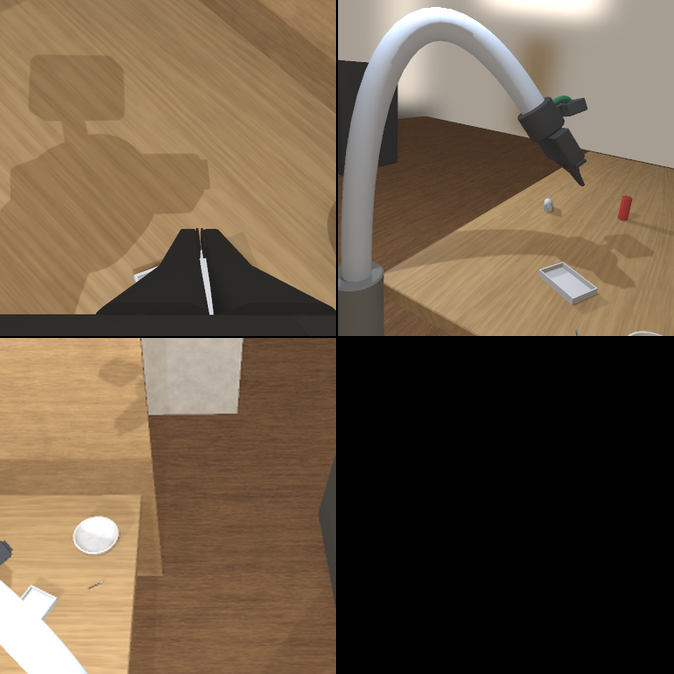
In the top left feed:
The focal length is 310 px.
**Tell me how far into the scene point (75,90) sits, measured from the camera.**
37.9 cm.

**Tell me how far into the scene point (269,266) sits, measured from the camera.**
33.0 cm.

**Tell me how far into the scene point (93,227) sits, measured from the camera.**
32.0 cm.

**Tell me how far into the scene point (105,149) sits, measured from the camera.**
35.5 cm.

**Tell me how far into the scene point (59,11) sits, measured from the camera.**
42.3 cm.

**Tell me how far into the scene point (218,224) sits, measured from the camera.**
34.1 cm.

